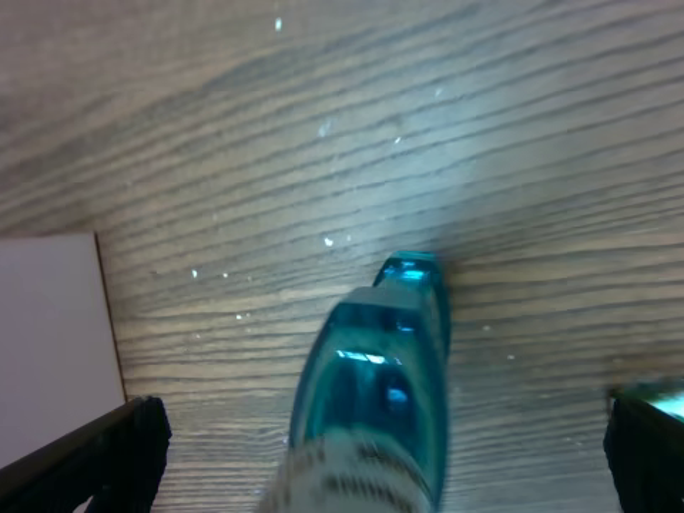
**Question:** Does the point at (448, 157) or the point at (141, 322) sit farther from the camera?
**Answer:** The point at (141, 322)

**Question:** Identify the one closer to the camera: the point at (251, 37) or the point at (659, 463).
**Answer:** The point at (659, 463)

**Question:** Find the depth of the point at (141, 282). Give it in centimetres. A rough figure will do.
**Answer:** About 26cm

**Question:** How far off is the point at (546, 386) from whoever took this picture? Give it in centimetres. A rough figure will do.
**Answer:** About 22cm

